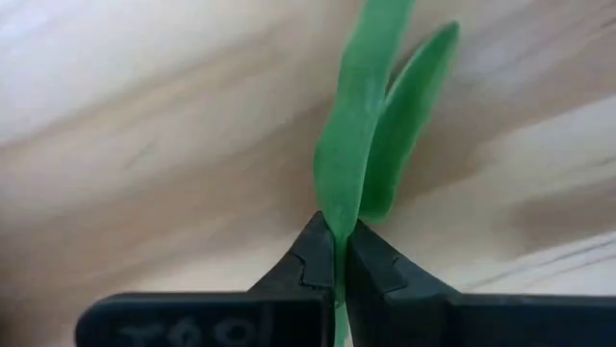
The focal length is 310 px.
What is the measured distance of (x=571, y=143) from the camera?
0.301 ft

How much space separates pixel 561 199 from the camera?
0.316 feet

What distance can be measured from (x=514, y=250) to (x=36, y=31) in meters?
0.172

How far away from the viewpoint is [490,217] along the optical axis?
100 millimetres

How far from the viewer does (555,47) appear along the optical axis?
86 mm

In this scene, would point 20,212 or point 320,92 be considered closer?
point 320,92

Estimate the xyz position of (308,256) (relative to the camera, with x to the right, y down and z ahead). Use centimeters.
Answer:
(0.0, 1.9, 7.2)

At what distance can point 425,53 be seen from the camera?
0.089 m

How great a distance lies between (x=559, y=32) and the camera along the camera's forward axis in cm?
8.5

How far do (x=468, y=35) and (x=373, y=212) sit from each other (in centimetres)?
5.9

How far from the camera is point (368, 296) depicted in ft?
0.219

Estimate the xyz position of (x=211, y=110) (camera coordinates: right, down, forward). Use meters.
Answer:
(-0.032, -0.021, 0.101)

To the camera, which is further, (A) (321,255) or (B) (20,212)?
(B) (20,212)

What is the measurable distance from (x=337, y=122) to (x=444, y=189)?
4.0 centimetres

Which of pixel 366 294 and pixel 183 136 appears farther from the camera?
pixel 183 136

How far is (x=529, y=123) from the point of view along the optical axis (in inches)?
3.61

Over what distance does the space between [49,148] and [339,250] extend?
4.26 inches
